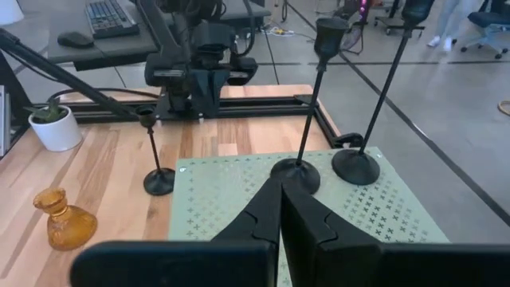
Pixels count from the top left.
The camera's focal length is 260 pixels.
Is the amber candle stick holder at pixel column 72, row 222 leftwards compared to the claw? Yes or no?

Yes.

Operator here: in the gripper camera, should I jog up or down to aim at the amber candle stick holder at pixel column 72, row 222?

Down.

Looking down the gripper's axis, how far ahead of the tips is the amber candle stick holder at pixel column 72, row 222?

236 millimetres.

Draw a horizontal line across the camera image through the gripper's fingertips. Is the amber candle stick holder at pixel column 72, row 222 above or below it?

Below.

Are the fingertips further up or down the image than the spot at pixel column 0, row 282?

Up.

